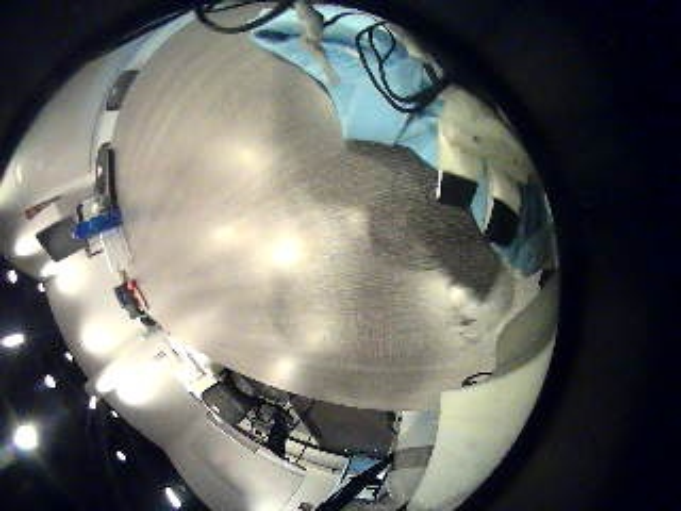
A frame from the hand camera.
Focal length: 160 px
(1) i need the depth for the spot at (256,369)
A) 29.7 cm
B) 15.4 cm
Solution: A)
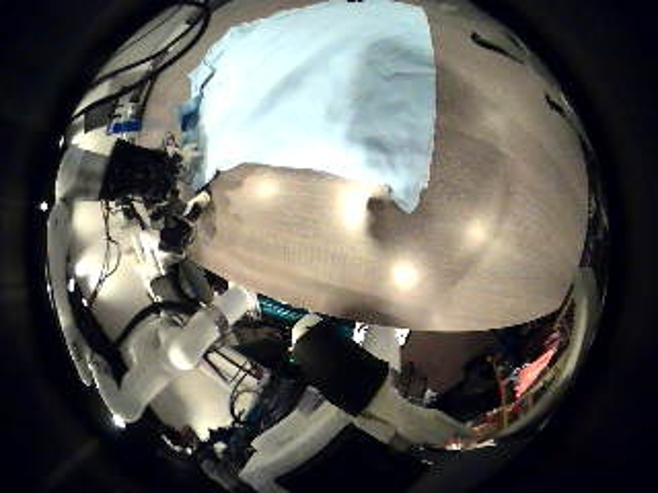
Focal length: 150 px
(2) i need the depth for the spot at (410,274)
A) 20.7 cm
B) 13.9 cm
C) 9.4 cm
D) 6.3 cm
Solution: A)
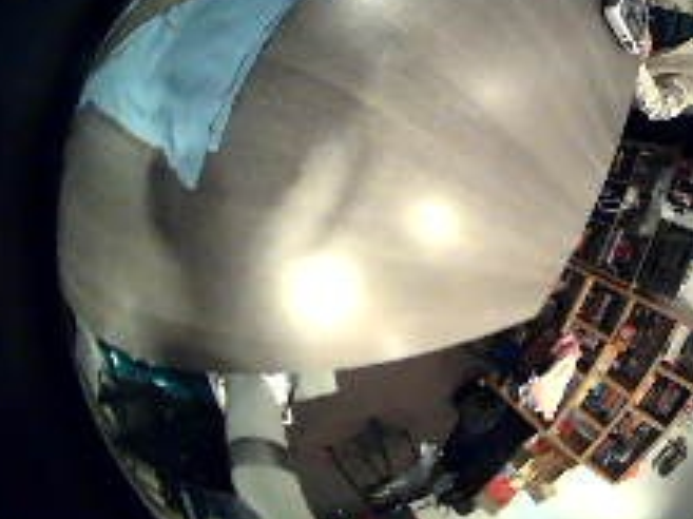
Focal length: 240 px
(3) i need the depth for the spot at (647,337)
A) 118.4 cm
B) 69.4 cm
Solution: B)
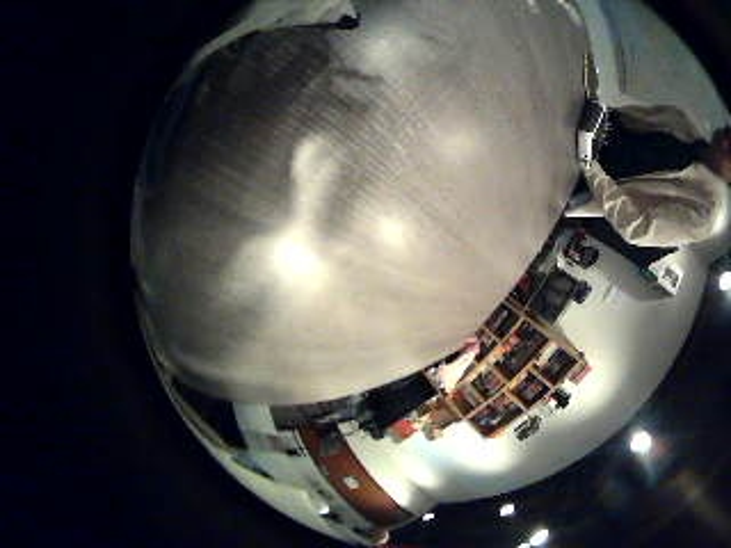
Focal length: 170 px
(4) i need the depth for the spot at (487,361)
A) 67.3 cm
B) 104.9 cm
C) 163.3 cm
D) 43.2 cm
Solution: C)
